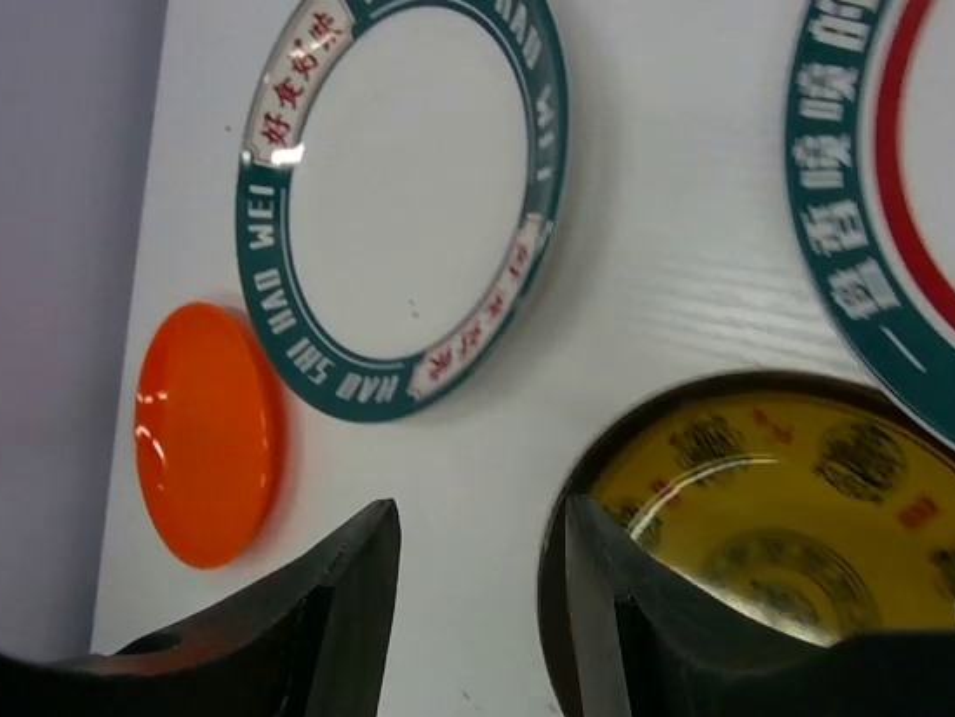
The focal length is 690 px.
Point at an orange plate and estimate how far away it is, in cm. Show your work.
Pixel: (207, 399)
Endpoints: (208, 305), (208, 568)
Apparent size = 568 - 305 = 263 px
Real size ~ 14.8 cm
Distance = focal length * real size / apparent size = 690 * 14.8 / 263 = 38.8 cm
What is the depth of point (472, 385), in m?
0.28
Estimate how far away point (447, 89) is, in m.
0.29
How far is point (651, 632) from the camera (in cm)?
7.5
